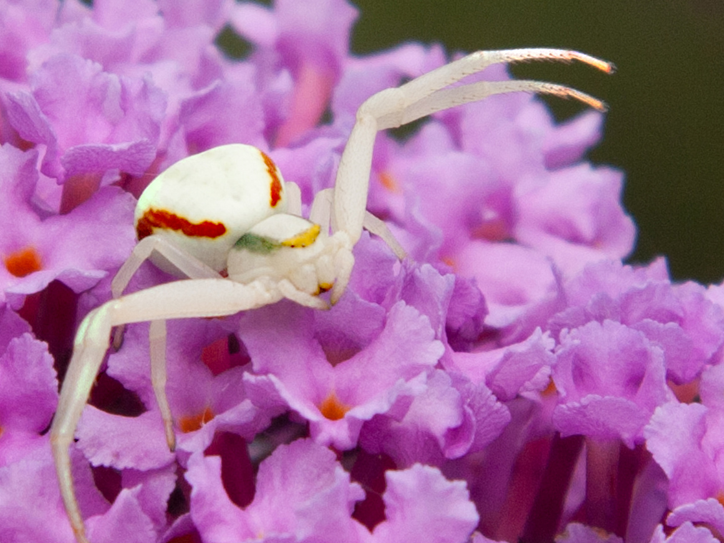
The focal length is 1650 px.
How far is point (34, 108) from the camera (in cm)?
6.7
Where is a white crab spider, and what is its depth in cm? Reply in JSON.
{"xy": [256, 238], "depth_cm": 6.7}
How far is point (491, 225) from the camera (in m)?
0.084
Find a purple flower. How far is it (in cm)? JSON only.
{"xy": [23, 231], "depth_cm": 6.8}
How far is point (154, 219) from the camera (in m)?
0.066
